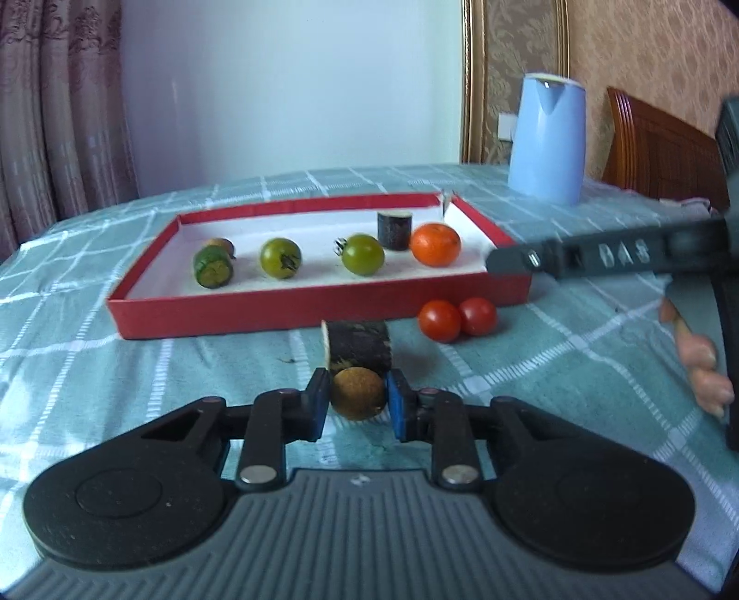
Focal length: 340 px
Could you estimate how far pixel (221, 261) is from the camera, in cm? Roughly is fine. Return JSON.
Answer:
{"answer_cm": 26}
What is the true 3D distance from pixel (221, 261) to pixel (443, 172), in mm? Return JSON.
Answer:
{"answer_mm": 544}
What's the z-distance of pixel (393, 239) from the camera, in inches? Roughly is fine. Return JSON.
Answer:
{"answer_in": 13}
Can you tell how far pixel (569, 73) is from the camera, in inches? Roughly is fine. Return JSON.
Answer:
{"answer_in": 34}
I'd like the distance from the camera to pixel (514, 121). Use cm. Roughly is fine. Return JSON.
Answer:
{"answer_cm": 98}
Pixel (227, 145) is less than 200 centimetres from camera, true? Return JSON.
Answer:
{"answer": true}
